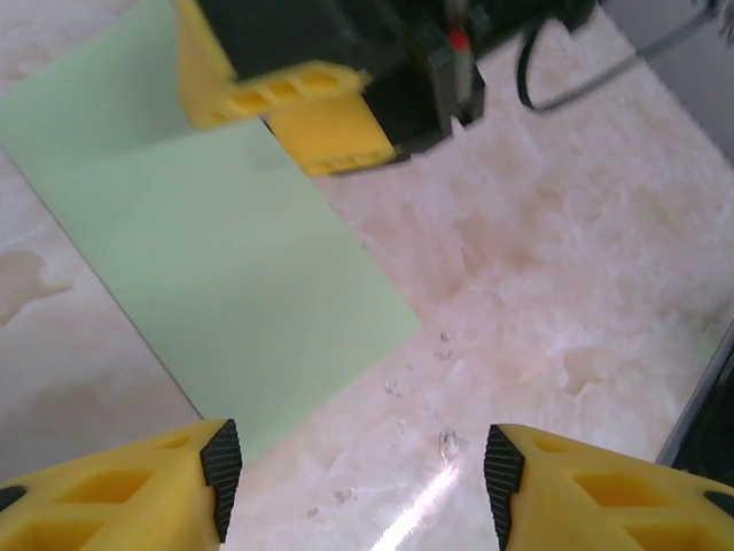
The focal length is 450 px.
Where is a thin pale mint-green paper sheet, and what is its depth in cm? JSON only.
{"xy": [93, 146], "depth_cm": 21.0}
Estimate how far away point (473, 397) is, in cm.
24.7
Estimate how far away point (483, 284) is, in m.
0.28
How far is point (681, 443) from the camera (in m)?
0.29
